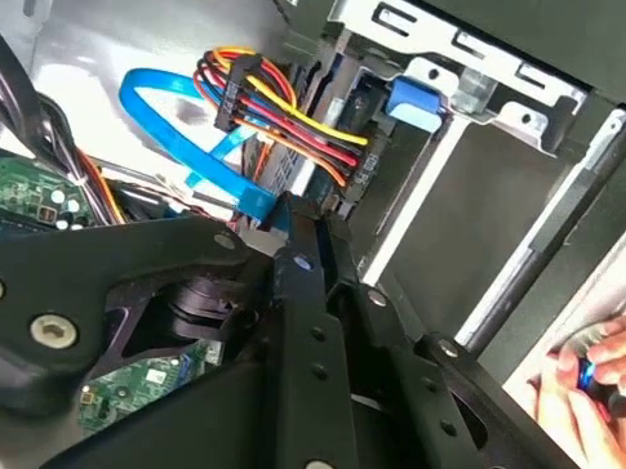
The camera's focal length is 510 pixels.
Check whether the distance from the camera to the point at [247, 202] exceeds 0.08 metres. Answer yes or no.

Yes.

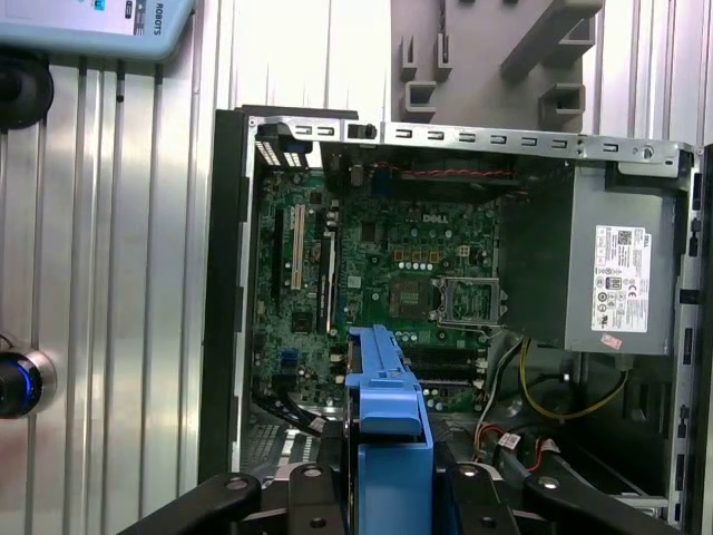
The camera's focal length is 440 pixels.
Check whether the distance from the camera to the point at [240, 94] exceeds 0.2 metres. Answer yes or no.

Yes.

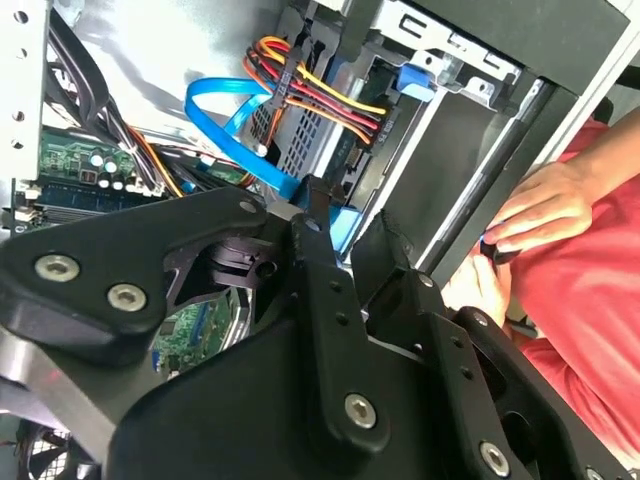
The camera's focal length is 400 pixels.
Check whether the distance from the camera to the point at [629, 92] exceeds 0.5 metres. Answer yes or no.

Yes.

